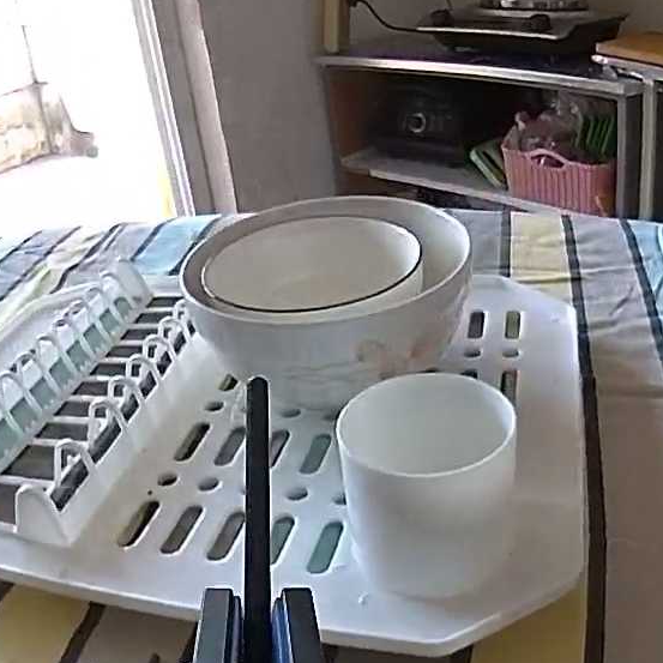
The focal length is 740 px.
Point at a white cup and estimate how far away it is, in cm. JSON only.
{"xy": [429, 447], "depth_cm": 29.2}
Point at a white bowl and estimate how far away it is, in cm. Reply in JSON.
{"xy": [349, 263], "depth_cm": 40.8}
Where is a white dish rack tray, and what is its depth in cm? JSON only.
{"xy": [76, 463], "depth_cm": 38.8}
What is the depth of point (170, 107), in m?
1.441
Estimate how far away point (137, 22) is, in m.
1.360
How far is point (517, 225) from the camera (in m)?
0.557
